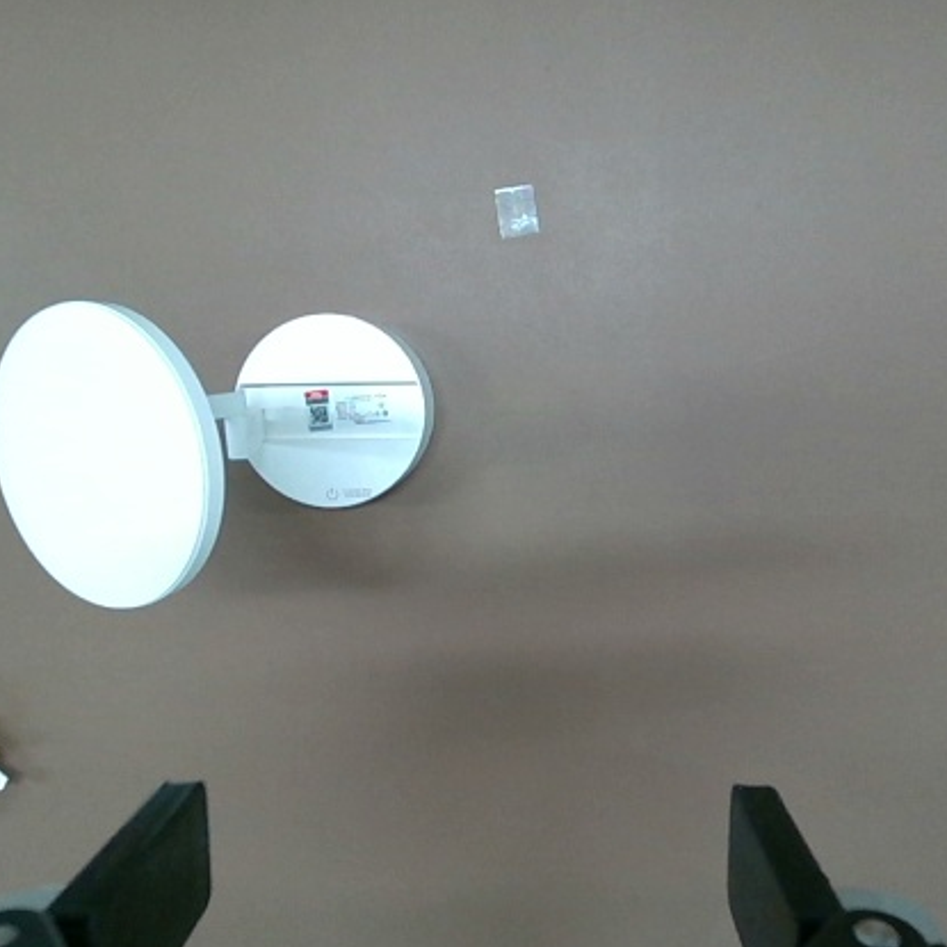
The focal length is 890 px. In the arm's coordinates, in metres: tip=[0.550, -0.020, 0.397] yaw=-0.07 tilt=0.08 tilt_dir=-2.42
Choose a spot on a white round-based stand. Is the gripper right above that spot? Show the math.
White round-based stand: pixel (106, 436)
Where the gripper would land: (545, 478)
Gap right in the image ≈ -0.153 m
Gap up in the image ≈ 0.053 m
Image right, in the arm's axes = (cos(yaw), sin(yaw)) = (cos(-0.07), sin(-0.07)) = (0.998, -0.070)
Image up, in the arm's axes = (-sin(yaw), cos(yaw)) = (0.070, 0.998)
Move = gap right * image right + gap up * image up = -0.153 * (0.998, -0.070) + 0.053 * (0.070, 0.998) = (-0.149, 0.064) m
Goal = tip + move = (0.550, -0.020) + (-0.149, 0.064) = (0.401, 0.044) m
Distance to move = sqrt((-0.149)^2 + 0.064^2) = 0.162 m
Lined up (within 0.02 m)? 0.162 >= 0.02, so no
